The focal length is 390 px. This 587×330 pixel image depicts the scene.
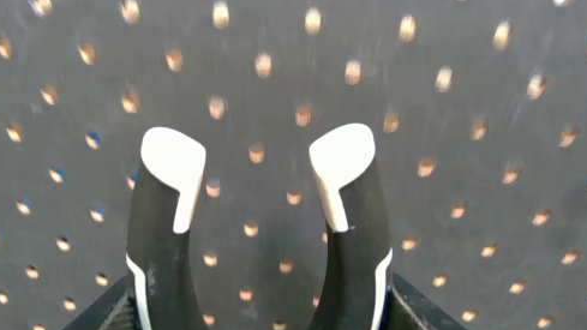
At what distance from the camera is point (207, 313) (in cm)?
13.9

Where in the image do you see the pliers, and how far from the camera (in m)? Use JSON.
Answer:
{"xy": [162, 253], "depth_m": 0.074}

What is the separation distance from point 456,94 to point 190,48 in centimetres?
7.9

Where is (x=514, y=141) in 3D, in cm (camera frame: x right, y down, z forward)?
(6.7, -0.7, 12.6)

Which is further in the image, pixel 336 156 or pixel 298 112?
pixel 298 112

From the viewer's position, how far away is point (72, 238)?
0.126 m

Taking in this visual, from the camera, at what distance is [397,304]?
82 mm

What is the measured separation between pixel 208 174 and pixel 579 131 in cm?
11.3

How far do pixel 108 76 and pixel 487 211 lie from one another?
0.415 feet

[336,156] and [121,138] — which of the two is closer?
[336,156]

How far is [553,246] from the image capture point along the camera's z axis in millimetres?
138

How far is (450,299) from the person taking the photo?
142mm

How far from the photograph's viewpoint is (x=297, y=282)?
137 mm

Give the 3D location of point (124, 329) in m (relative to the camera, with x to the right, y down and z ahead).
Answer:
(-0.036, 0.035, 0.079)

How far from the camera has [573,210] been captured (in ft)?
0.441

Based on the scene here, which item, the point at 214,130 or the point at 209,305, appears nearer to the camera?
the point at 214,130

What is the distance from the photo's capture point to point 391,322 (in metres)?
0.081

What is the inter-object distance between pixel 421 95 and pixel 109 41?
0.093 m
